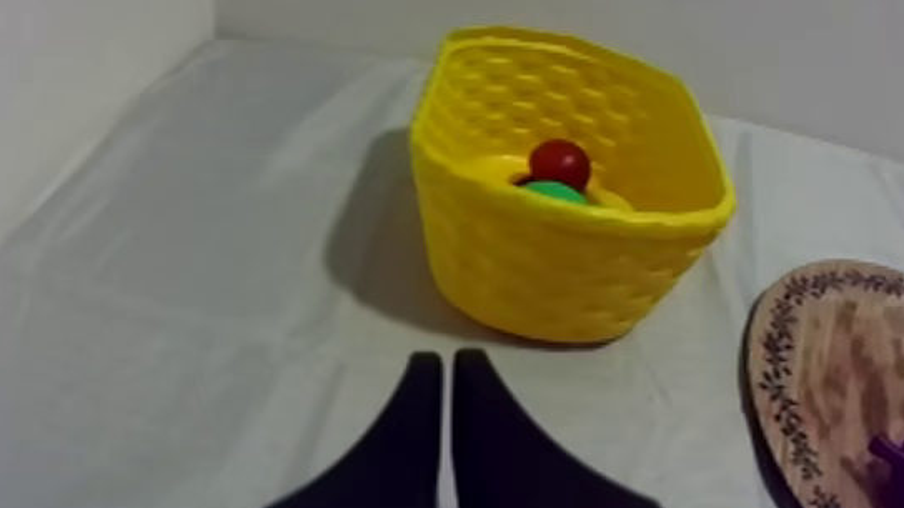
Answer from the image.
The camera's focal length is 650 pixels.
To fit around the basket located at column 540, row 265, the fingers should spread 15.8 cm.
From the lens, the basket located at column 540, row 265 is about 30.8 cm away.
